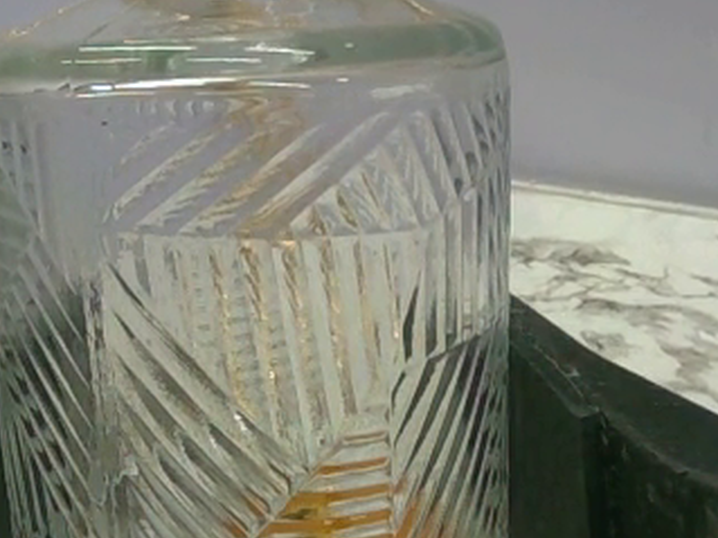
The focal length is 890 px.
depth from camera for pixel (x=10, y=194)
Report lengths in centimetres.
9.0 centimeters

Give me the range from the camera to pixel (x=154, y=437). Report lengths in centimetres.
9.2 centimeters

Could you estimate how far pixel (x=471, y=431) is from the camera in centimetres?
10.6 centimeters

